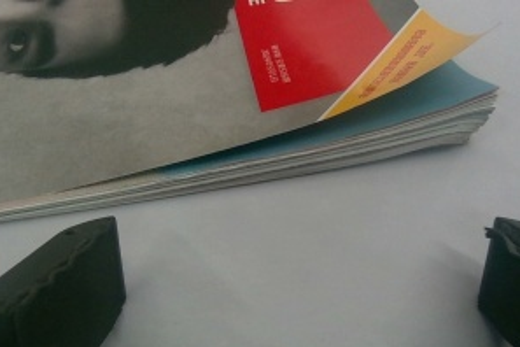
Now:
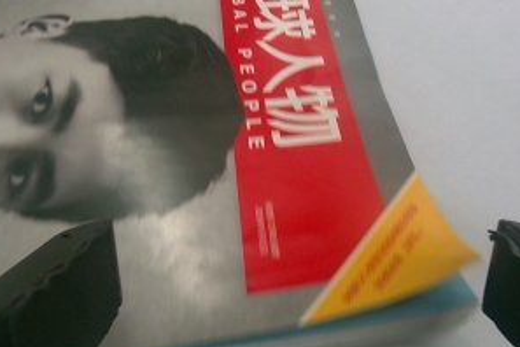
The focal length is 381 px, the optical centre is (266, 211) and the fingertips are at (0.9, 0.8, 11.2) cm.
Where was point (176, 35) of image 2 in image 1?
out of view
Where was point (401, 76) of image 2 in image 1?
out of view
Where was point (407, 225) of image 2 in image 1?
[416, 42]
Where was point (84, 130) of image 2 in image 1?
[81, 1]
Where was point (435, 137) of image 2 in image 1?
out of view
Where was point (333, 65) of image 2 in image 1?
out of view
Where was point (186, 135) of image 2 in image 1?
out of view
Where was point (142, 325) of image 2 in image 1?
[156, 149]
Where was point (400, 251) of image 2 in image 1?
[412, 58]
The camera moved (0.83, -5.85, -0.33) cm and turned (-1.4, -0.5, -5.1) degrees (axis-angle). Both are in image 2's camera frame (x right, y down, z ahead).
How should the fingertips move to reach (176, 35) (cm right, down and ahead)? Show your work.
Same point in image 1: out of view, so can't triangulate
Depth ≈ 17.2 cm
Right of the camera = (x - centre x) · depth / focal length = (176 - 266) · 17.2 / 381 = -4.1 cm
Down from the camera = (y - centre y) · depth / focal length = (35 - 211) · 17.2 / 381 = -7.9 cm
Offset = (right, down, depth) - fingertips = (-4.1, -7.9, 17.2) - (0.9, 0.8, 11.2) = (-5.0, -8.7, 6.0) cm
Would the fingertips close on that exact spot? no
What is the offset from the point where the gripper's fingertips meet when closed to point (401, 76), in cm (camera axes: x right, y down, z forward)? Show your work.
Same point in image 1: out of view, so can't triangulate
Depth ≈ 16.8 cm
Right of the camera = (x - centre x) · depth / focal length = (401 - 266) · 16.8 / 381 = 6.0 cm
Down from the camera = (y - centre y) · depth / focal length = (76 - 211) · 16.8 / 381 = -6.0 cm
Offset = (right, down, depth) - fingertips = (6.0, -6.0, 16.8) - (0.9, 0.8, 11.2) = (5.1, -6.8, 5.6) cm
Would the fingertips close on that exact spot? no
